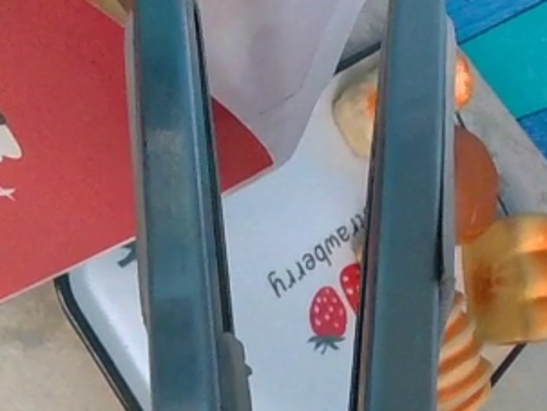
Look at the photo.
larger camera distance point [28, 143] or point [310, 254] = point [310, 254]
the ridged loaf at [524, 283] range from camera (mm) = 499
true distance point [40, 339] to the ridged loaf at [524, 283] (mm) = 327
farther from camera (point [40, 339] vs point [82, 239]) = point [40, 339]
